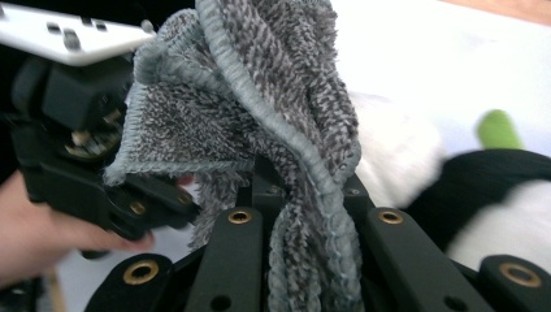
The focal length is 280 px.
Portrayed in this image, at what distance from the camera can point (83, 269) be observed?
278 mm

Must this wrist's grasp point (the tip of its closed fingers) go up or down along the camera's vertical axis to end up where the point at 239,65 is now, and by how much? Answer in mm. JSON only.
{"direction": "up", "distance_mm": 31}

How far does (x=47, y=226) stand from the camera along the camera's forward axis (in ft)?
0.505

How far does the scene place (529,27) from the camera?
0.267m

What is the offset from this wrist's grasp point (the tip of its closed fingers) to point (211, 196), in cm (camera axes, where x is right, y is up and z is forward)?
(-3.7, -1.1, 1.0)

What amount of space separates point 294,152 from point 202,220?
0.213 ft

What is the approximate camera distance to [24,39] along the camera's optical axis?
0.112 meters

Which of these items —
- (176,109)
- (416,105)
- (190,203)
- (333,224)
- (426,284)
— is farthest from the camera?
(416,105)

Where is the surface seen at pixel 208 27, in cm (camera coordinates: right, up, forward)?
(-1.8, 3.5, 7.8)

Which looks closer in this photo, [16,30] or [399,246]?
[399,246]

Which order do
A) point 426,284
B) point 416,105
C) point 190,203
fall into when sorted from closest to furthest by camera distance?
point 426,284 → point 190,203 → point 416,105

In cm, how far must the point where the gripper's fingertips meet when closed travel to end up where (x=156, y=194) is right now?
7.3

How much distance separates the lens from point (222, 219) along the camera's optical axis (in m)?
0.072

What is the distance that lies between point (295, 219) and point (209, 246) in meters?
0.025

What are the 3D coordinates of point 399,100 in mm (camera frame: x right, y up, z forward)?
(119, 53, 269)

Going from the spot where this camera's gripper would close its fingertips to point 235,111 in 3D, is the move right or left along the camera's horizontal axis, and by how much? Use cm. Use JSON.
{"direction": "left", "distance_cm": 2.2}

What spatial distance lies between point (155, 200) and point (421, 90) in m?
0.251

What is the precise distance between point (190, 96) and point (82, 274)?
27.8cm

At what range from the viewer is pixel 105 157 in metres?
0.145

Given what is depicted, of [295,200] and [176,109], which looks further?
[176,109]

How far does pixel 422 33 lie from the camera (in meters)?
0.305

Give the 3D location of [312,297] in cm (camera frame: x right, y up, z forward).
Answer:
(0.9, -3.4, 6.7)

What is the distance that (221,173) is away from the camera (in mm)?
119

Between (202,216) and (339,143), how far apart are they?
73 millimetres

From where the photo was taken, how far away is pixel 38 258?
16.1 cm

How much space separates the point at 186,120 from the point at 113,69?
6.6 centimetres

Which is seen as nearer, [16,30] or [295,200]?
[295,200]
